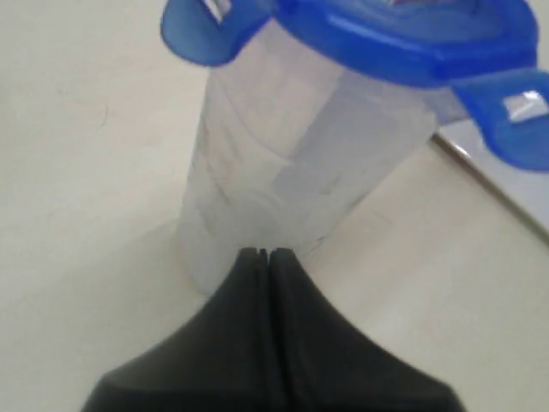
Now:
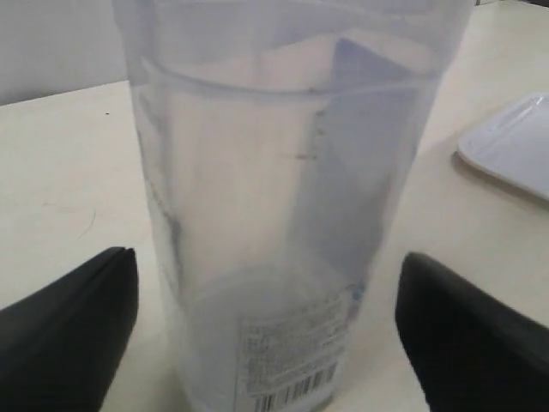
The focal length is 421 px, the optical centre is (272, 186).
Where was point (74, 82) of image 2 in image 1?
out of view
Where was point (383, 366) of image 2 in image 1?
[321, 274]
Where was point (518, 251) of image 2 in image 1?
[433, 204]
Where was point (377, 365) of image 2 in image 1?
[317, 273]
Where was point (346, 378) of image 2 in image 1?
hidden
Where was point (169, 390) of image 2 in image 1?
[178, 272]
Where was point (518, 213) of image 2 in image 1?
[444, 171]
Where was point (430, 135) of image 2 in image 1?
hidden
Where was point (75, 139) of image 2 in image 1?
[81, 25]
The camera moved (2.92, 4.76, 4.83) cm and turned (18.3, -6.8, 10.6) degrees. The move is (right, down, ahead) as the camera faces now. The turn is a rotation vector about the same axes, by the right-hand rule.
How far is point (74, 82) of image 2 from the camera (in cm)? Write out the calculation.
Match in image 1: out of view, so can't triangulate
Depth by eye ~ 38.5 cm
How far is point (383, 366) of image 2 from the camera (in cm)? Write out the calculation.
Match in image 1: (321, 274)
Lens distortion: small
Corrected for the turn = (321, 274) rotated by (-18.3, 6.8, -10.6) degrees = (414, 416)
Disparity in y = 416 - 366 = 50 px
Pixels from centre = 416 - 186 = 230 px
Depth = (focal length * move down - pixels from centre * move ahead) / disparity = (421 * 4.76 - 230 * 4.83) / 50 = (2003.96 - 1110.9) / 50 = 893.06 / 50 = 17.9 cm
